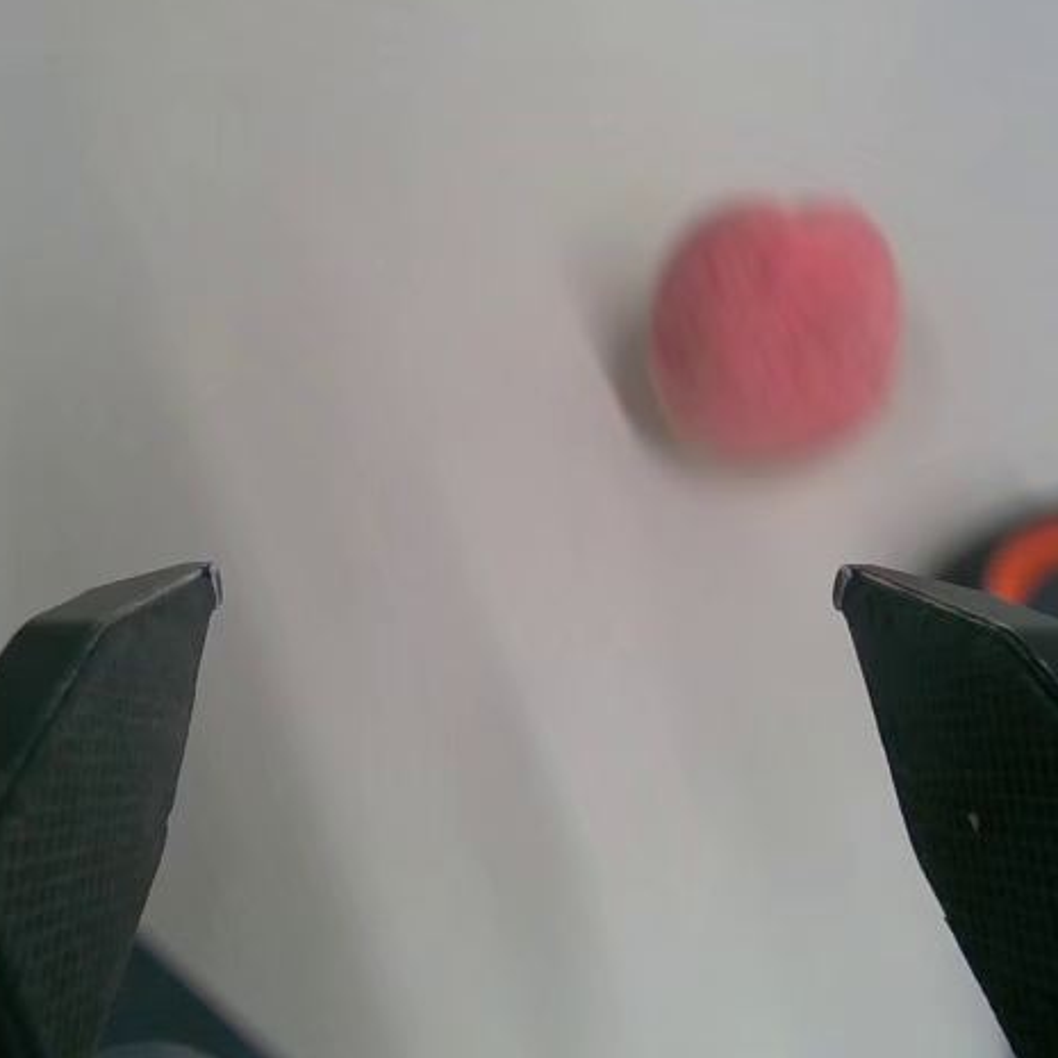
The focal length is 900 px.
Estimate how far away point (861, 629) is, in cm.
10.0
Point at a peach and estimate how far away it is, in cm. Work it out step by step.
Location: (774, 326)
Edges: (649, 331), (902, 331)
Size in the image = 902 - 649 = 253 px
Actual size ~ 5.6 cm
Depth = focal length * actual size / size in the image = 900 * 5.6 / 253 = 19.9 cm
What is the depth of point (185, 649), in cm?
9.5
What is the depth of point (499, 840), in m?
0.205
